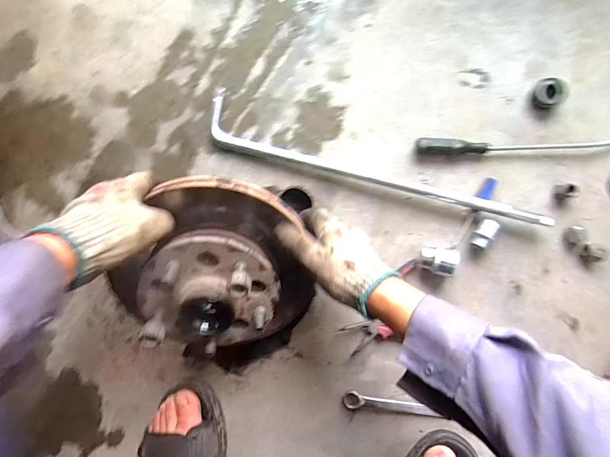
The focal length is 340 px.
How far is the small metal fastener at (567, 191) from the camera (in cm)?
47.3
